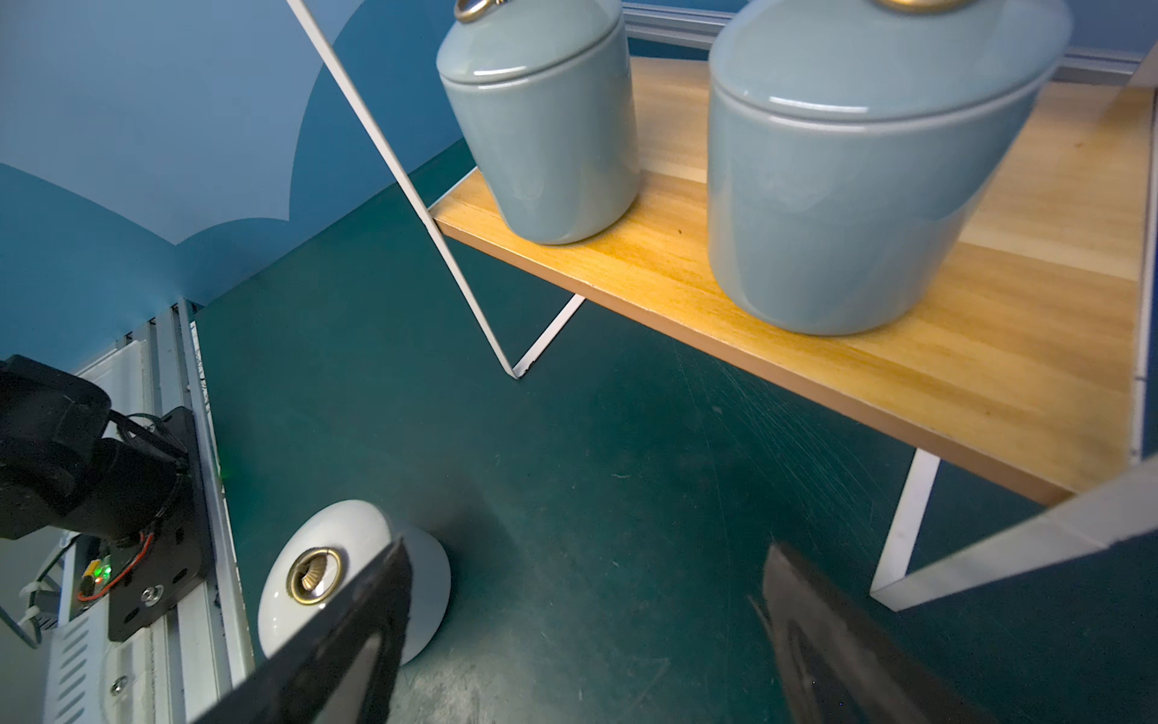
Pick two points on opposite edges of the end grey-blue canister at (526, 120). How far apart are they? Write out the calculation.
True span ≈ 7.4 cm
Opposite edges: (460, 127), (633, 109)
Apparent span = √((633 - 460)² + (127 - 109)²) = 174 px
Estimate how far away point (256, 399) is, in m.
0.425
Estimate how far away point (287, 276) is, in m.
0.549
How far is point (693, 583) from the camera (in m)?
0.252
